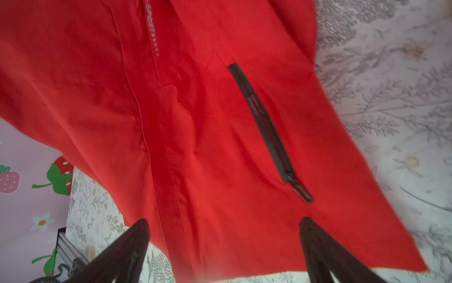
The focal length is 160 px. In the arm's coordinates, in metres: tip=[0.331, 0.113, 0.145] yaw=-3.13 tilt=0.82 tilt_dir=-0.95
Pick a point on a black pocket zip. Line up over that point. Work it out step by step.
Black pocket zip: at (269, 133)
Spot straight below the gripper: (273, 200)
Gap right in the picture: about 0.003 m
Gap up in the picture: about 0.073 m
Picture right, in the arm's axes = (cos(yaw), sin(yaw)) = (cos(-3.13), sin(-3.13)) = (-1.000, -0.012)
Picture up, in the arm's axes = (-sin(yaw), cos(yaw)) = (0.012, -1.000)
Move = gap right * picture right + gap up * picture up = 0.003 * (-1.000, -0.012) + 0.073 * (0.012, -1.000) = (-0.002, -0.073) m
Target = tip + move = (0.331, 0.113) + (-0.002, -0.073) = (0.329, 0.040) m
Length of the move = sqrt((-0.002)^2 + (-0.073)^2) = 0.073 m
Lined up before the move (within 0.02 m)? 0.073 >= 0.02, so no
